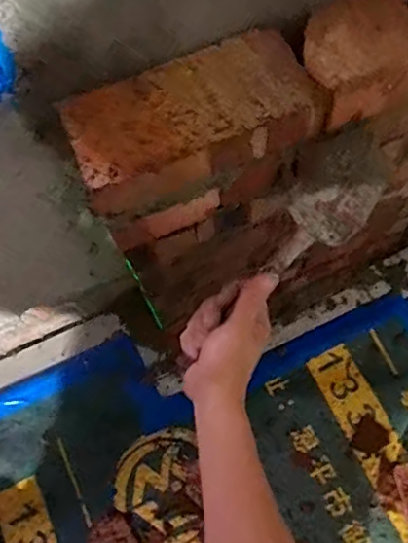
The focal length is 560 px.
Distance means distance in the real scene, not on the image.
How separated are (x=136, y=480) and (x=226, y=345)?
15.55 inches

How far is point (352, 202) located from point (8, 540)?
665mm

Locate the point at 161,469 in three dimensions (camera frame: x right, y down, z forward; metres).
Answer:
(-0.061, 0.287, 0.812)

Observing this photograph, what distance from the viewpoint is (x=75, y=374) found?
88.2 centimetres

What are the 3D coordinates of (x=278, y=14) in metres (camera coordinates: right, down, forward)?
(0.068, -0.236, 0.509)

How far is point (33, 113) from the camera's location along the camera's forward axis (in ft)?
1.63

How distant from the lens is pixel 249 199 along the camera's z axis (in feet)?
1.90

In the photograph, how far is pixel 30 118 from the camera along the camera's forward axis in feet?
1.64

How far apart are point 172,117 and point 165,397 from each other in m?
0.50

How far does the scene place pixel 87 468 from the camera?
0.82 m

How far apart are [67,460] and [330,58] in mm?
656

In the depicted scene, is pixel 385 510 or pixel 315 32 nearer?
pixel 315 32

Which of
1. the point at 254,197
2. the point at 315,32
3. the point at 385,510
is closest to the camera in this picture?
the point at 315,32

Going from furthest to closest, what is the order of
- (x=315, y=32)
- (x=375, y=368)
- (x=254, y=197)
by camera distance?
(x=375, y=368)
(x=254, y=197)
(x=315, y=32)

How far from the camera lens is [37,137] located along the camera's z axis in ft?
1.71

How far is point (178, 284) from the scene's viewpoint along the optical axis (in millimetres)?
659

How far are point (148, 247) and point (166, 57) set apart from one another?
0.18 m

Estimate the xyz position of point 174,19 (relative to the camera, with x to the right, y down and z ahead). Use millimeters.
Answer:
(-24, -212, 472)

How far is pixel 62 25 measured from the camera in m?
0.44

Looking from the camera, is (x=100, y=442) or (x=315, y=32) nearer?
(x=315, y=32)

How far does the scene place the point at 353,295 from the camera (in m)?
0.89

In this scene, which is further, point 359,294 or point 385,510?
point 359,294

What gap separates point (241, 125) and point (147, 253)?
0.558 ft
